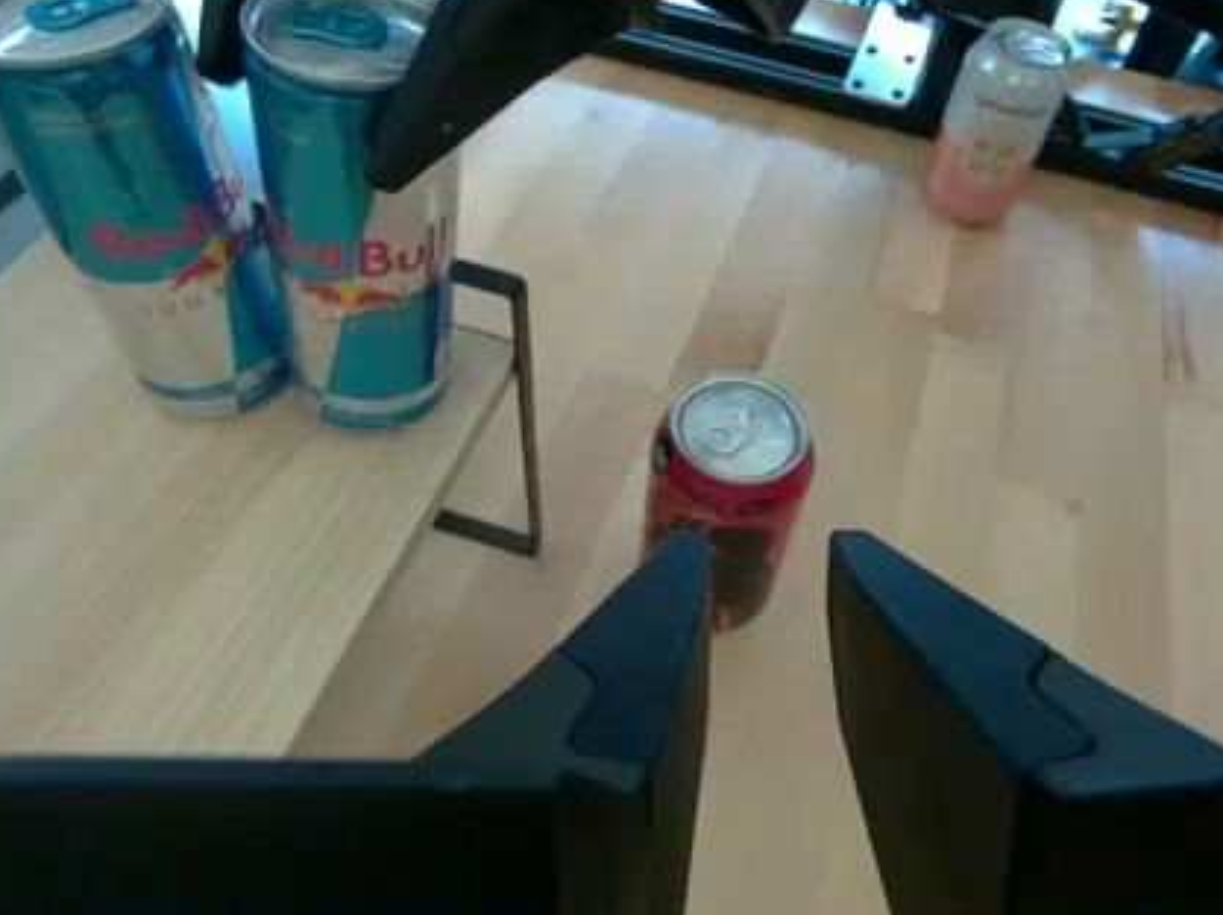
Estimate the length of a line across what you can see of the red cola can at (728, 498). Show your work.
Actual span ≈ 5.9 cm
Edge pixels: (653, 470), (793, 523)
Apparent span = √((793 - 653)² + (523 - 470)²) = 150 px
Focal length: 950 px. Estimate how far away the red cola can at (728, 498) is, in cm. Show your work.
Distance from the camera = focal length · actual span / apparent span = 950 · 5.9 / 150 = 37.4 cm
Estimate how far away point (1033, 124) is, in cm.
60.1
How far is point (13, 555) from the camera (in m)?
0.283
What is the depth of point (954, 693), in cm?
6.8
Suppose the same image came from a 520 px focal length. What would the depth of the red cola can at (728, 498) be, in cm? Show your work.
Distance from the camera = focal length · actual span / apparent span = 520 · 5.9 / 150 = 20.5 cm
